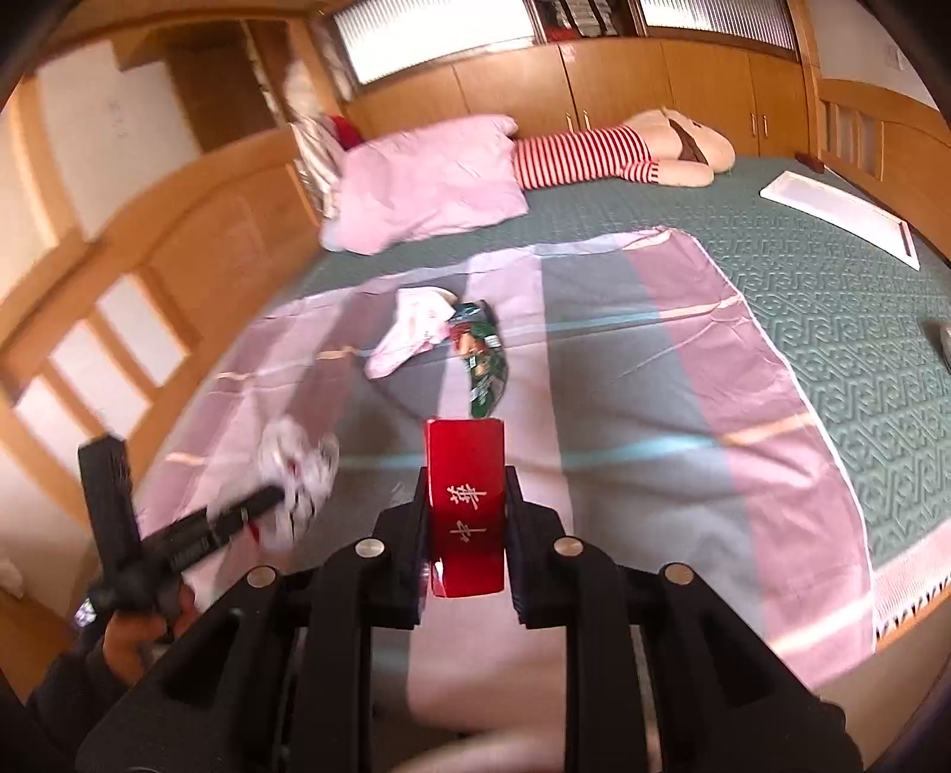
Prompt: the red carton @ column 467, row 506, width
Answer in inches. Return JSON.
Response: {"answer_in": 0.8}

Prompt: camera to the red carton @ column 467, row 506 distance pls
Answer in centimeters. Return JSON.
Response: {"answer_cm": 9.8}

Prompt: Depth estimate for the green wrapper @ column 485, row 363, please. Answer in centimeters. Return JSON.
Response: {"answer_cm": 41.8}

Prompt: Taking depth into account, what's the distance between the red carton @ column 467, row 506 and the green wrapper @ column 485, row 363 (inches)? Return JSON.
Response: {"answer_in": 12.8}

